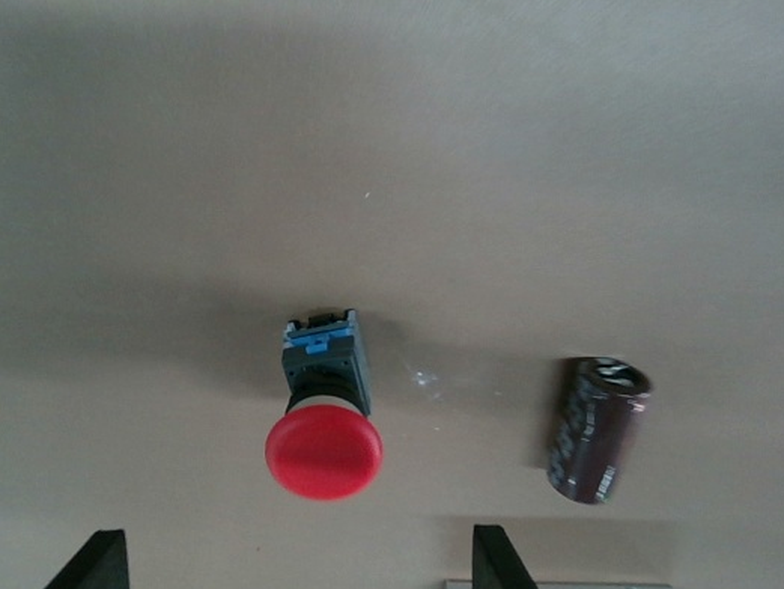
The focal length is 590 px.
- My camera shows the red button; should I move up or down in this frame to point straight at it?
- up
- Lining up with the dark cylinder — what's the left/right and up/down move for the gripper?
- 12.1 cm right, 2.3 cm up
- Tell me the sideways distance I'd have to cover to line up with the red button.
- 0.5 cm right
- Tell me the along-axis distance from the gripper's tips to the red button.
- approx. 2.7 cm
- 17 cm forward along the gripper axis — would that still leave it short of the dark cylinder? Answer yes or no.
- no
